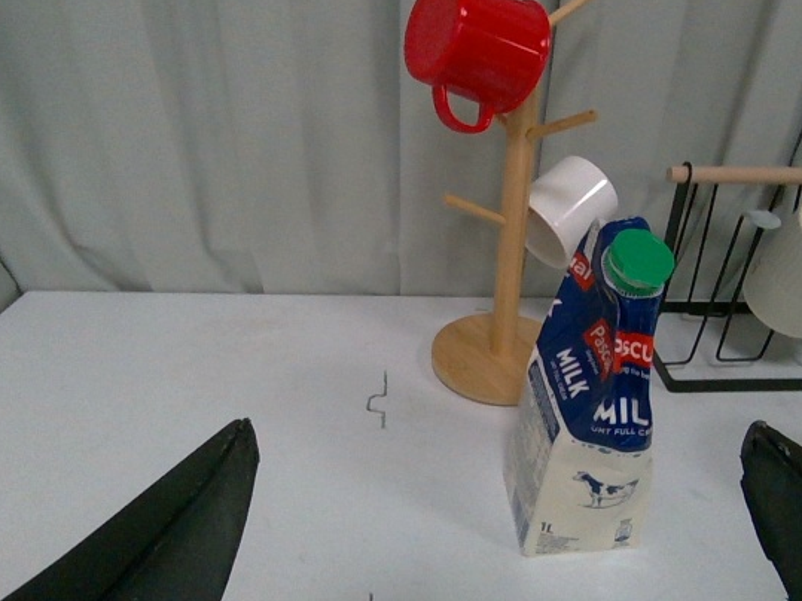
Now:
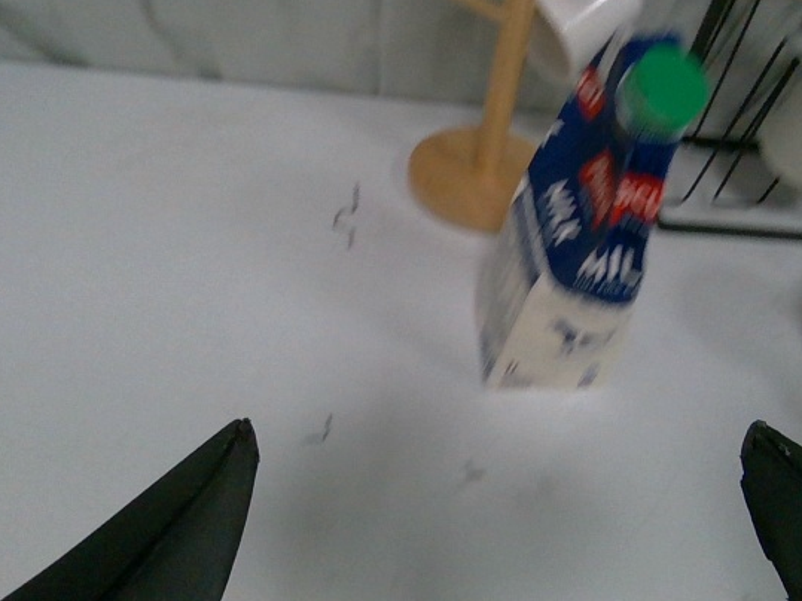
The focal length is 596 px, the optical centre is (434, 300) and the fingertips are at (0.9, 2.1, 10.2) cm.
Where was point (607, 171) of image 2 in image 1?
[605, 331]
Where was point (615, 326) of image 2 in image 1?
[638, 472]
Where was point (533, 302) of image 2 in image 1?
[556, 456]
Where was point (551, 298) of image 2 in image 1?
[572, 449]
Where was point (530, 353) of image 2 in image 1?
[561, 510]
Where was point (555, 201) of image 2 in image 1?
[565, 361]
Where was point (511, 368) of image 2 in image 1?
[545, 528]
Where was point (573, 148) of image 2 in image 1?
[575, 315]
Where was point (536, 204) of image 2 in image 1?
[547, 368]
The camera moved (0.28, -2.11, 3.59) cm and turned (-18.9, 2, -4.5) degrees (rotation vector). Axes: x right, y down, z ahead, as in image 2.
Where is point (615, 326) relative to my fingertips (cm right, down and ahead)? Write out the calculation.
Match in image 1: (638, 472)
Lens distortion: small
With the camera's turn undone = (638, 472) rotated by (18.9, -2, 4.5) degrees = (601, 284)
Parallax in y = 284 - 326 = -42 px
Pixels from centre = 284 - 300 = -16 px
Depth = (focal length * move down - pixels from centre * move ahead) / parallax = (596 * (-2.11) - (-16) * 3.59) / (-42) = (-1257.56 - (-57.44)) / (-42) = -1200.12 / (-42) = 28.6 cm
Right of the camera = (x - centre x) * depth / focal length = (615 - 434) * 28.6 / 596 = 8.7 cm
Down from the camera = (y - centre y) * depth / focal length = (326 - 300) * 28.6 / 596 = 1.2 cm
Offset = (right, down, depth) - fingertips = (8.7, 1.2, 28.6) - (0.9, 2.1, 10.2) = (7.8, -0.9, 18.4) cm
If I closed now, would that point be between the fingertips? no
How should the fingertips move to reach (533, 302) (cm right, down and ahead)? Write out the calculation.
Match in image 1: (556, 456)
Lens distortion: small
With the camera's turn undone = (556, 456) rotated by (18.9, -2, 4.5) degrees = (526, 264)
Parallax in y = 264 - 302 = -38 px
Pixels from centre = 264 - 300 = -36 px
Depth = (focal length * move down - pixels from centre * move ahead) / parallax = (596 * (-2.11) - (-36) * 3.59) / (-38) = (-1257.56 - (-129.24)) / (-38) = -1128.32 / (-38) = 29.7 cm
Right of the camera = (x - centre x) * depth / focal length = (533 - 434) * 29.7 / 596 = 4.9 cm
Down from the camera = (y - centre y) * depth / focal length = (302 - 300) * 29.7 / 596 = 0.1 cm
Offset = (right, down, depth) - fingertips = (4.9, 0.1, 29.7) - (0.9, 2.1, 10.2) = (4.0, -2.0, 19.5) cm
If I closed now, would that point be between the fingertips? no
